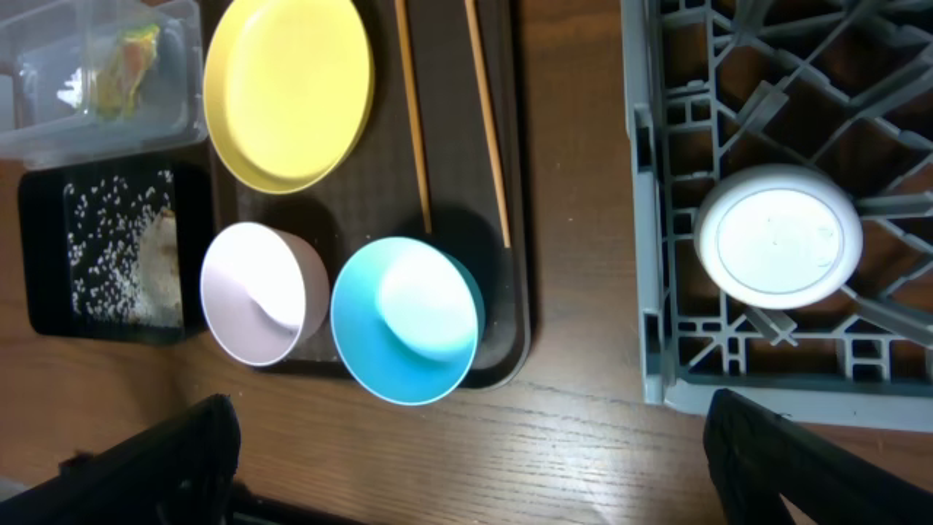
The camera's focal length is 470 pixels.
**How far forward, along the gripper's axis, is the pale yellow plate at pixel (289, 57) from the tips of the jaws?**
37.4 centimetres

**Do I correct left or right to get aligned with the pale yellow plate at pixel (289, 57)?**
left

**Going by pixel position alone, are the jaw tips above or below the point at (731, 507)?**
above

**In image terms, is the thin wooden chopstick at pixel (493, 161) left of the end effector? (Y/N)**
N

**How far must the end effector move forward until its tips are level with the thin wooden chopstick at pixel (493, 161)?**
26.8 centimetres

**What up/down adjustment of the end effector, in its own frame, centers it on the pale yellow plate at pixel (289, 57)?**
6.2 centimetres up

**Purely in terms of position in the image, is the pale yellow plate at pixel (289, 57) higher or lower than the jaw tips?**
higher

